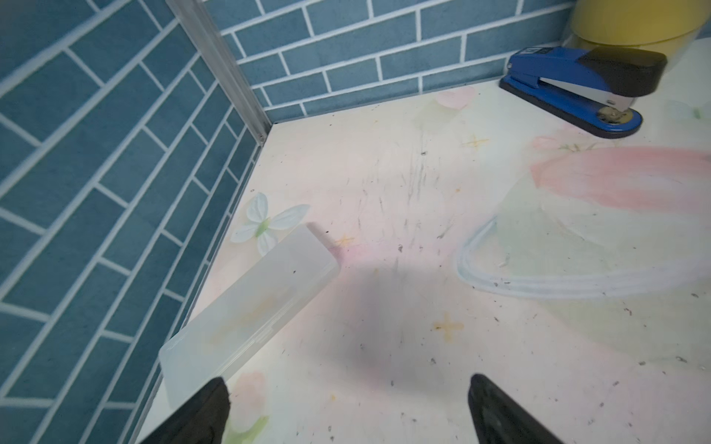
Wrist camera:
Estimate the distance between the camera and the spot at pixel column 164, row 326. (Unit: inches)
13.1 inches
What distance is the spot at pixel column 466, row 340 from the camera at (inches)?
8.0 inches
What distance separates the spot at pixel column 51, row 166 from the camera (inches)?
9.4 inches
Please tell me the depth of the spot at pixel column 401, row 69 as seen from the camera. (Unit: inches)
16.3 inches
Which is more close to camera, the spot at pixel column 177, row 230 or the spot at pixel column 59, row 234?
The spot at pixel column 59, row 234
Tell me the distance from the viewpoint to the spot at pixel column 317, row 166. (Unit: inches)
14.9 inches
